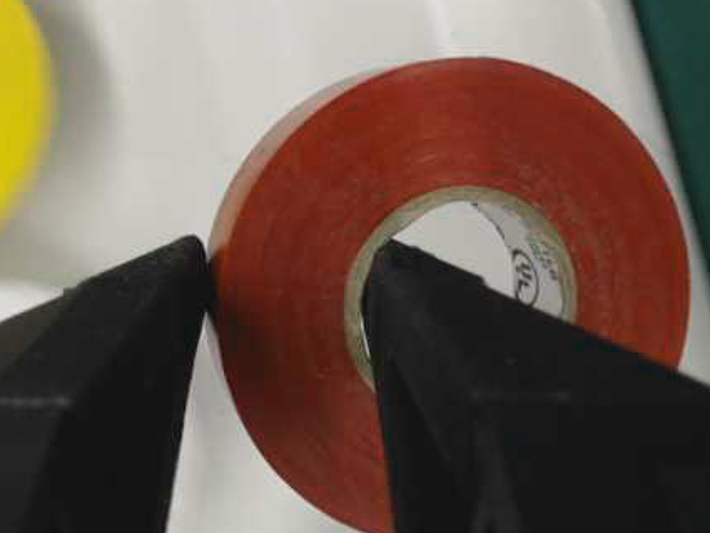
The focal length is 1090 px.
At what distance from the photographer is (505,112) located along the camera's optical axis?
0.144 m

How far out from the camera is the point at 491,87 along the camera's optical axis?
0.467 ft

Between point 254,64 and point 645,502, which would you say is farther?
point 254,64

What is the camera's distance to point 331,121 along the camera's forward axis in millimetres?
138

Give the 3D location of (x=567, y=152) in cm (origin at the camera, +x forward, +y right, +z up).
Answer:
(14.7, 2.8, 1.5)

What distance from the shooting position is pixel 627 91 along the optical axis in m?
0.257

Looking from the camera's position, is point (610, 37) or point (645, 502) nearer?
point (645, 502)

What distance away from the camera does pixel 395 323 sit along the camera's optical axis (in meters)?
0.126

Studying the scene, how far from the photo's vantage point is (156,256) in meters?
0.141

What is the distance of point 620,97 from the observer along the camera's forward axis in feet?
0.842

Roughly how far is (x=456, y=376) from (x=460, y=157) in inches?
2.03

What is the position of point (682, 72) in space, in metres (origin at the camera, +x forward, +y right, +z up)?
(0.279, 0.083, 0.049)

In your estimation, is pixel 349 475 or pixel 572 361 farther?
pixel 349 475

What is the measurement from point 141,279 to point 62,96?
0.118m

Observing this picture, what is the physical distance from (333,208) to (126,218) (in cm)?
10.8

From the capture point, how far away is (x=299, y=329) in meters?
0.141

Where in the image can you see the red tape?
(301, 261)
